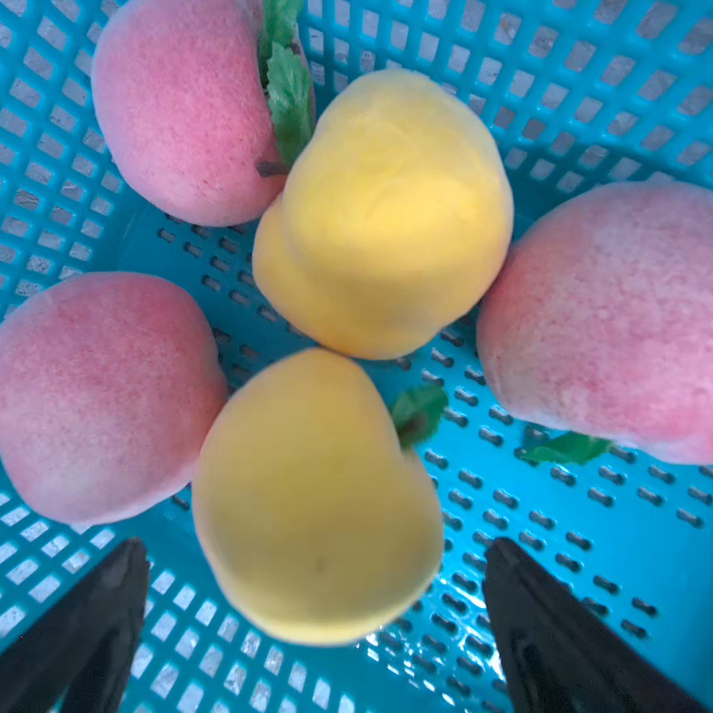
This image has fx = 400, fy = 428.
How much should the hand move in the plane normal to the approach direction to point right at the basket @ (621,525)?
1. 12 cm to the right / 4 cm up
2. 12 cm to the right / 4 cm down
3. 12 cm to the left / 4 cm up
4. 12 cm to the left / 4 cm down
2
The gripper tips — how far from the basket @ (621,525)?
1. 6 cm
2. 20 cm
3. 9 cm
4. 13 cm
4
